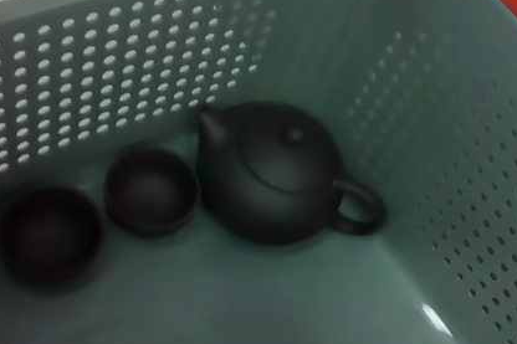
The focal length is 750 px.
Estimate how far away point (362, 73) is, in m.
0.390
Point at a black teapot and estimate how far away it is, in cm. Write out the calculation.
Location: (275, 183)
Endpoints: (281, 104), (297, 240)
Apparent size = √((297 − 281)² + (240 − 104)²) = 137 px
True size ≈ 7.4 cm
Depth = focal length × true size ÷ apparent size = 750 × 7.4 ÷ 137 = 40.5 cm
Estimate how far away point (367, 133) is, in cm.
40.7
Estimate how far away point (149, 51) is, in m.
0.351
